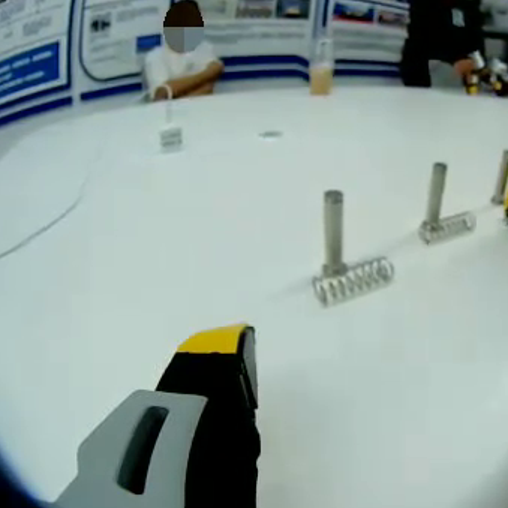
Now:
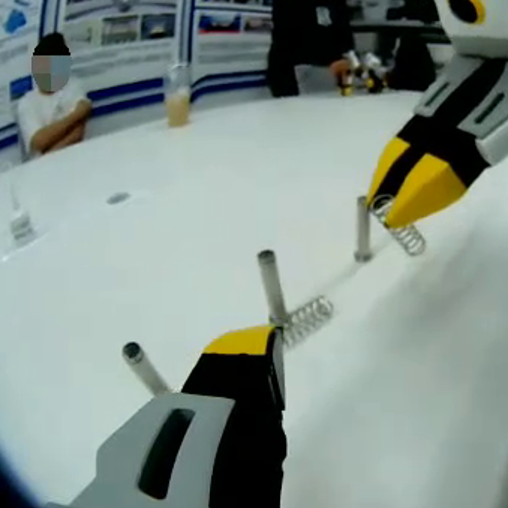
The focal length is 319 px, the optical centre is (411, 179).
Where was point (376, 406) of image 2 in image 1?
[498, 295]
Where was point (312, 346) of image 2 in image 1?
[452, 250]
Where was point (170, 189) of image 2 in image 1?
[322, 137]
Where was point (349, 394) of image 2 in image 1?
[478, 283]
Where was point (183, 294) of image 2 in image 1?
[343, 203]
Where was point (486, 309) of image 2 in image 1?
out of view
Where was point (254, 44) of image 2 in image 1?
[386, 36]
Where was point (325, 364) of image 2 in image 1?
[462, 262]
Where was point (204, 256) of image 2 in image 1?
[361, 183]
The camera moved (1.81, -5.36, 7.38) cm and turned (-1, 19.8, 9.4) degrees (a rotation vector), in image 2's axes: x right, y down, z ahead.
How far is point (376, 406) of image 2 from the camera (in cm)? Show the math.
Same point in image 1: (498, 295)
Lens distortion: too large to triangulate
Depth ~ 14.2 cm
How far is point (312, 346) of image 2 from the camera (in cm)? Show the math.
Same point in image 1: (452, 250)
Lens distortion: too large to triangulate
Depth ~ 17.7 cm
